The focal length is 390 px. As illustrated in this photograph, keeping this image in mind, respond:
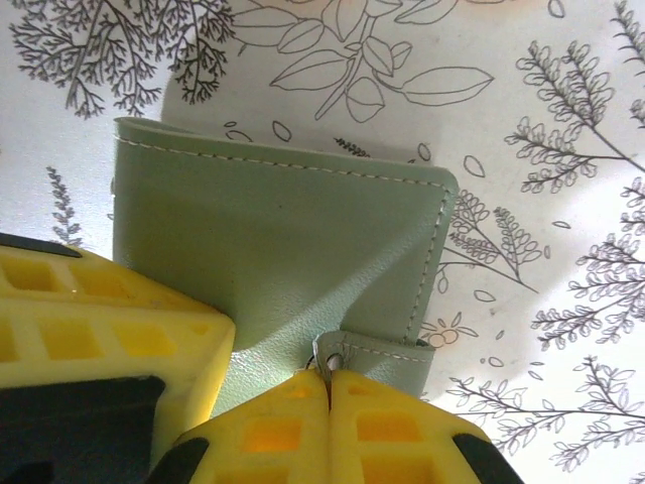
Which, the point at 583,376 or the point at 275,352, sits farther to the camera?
the point at 583,376

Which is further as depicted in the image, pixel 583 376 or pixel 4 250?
pixel 583 376

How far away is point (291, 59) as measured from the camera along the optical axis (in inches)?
3.46

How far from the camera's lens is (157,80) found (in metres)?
0.089

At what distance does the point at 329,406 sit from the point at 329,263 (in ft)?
0.097

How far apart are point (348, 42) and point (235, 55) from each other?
0.025 metres

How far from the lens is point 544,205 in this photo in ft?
0.329

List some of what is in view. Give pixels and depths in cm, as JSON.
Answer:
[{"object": "pale green card holder", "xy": [283, 243], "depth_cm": 8.6}]

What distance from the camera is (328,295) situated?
91mm

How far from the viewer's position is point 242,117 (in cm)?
9.2

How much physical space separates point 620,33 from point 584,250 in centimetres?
5.2

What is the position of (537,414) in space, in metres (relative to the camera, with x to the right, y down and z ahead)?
(0.069, 0.056, 0.126)

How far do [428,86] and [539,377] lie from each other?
9.4 cm

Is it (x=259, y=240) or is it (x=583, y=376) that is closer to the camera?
(x=259, y=240)

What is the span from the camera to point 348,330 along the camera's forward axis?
0.095 metres

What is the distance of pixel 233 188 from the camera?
0.270 feet

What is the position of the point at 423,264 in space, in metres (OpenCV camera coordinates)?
(0.023, 0.005, 0.090)

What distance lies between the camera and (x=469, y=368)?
11.9 centimetres
